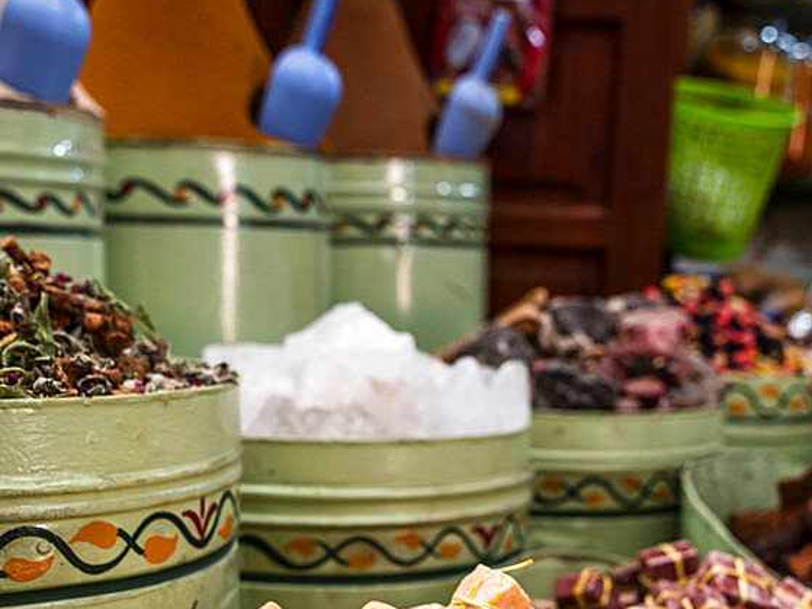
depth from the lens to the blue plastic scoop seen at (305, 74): 2.36 m
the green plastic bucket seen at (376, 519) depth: 1.92 m
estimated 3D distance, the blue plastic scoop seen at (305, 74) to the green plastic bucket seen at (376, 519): 0.68 m
